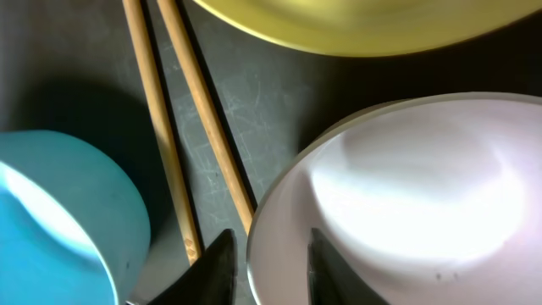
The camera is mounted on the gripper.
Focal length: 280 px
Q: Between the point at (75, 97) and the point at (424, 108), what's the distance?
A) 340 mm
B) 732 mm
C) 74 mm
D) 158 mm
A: D
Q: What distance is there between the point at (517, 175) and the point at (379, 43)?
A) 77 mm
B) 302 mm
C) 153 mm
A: A
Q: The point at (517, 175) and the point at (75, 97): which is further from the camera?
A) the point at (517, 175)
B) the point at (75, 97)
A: B
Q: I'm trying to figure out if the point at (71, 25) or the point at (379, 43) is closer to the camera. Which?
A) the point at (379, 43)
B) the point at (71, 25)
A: A
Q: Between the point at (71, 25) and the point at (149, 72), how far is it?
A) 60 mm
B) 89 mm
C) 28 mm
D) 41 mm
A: D
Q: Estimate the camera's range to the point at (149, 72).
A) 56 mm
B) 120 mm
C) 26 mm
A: B
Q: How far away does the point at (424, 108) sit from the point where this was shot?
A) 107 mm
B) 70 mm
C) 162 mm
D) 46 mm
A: A
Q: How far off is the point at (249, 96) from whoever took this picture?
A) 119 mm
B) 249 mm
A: A
